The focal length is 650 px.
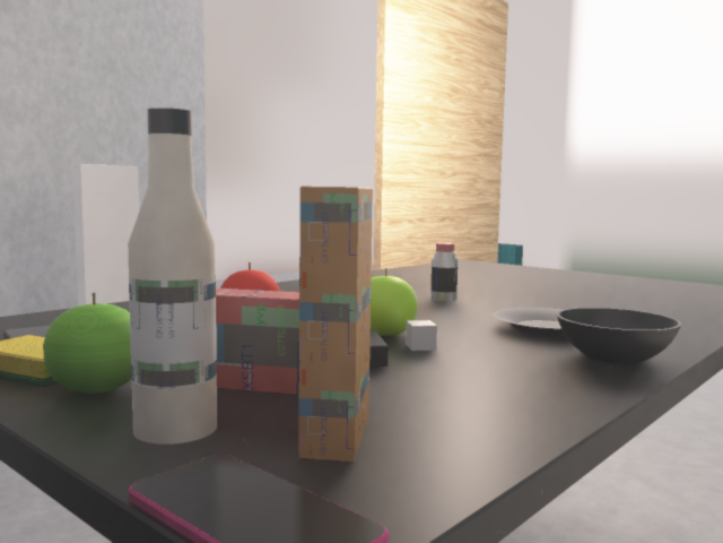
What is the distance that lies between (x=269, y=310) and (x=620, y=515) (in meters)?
1.52

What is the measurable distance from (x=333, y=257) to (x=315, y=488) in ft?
0.46

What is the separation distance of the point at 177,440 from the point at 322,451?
0.11 metres

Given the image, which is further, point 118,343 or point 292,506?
point 118,343

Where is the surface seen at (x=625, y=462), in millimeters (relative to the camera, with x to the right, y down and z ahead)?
(839, 606, 2075)

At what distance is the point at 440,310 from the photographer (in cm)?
98.3

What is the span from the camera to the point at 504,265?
160.6cm

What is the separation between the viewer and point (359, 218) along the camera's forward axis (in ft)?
1.37

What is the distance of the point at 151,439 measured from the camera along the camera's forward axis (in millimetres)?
457

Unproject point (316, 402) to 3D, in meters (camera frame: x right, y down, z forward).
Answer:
(-0.029, 0.086, 0.428)

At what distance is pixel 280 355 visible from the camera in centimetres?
56.7

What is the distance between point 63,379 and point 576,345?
19.90 inches

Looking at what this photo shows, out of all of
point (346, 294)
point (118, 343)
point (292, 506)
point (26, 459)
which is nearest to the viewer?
point (292, 506)

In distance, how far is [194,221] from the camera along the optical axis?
45.3 centimetres

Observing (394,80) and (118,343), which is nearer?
(118,343)

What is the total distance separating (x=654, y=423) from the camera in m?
2.43

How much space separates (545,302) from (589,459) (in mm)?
606

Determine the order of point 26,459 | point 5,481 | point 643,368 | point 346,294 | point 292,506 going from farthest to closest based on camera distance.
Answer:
point 5,481 → point 643,368 → point 26,459 → point 346,294 → point 292,506

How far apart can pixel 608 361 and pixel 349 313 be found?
1.280ft

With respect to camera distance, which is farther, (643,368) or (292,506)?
(643,368)

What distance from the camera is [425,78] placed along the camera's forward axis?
2.16 m

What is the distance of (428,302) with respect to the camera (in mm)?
1051

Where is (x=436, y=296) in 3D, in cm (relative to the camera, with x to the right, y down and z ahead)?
(12.3, 4.2, 106.7)
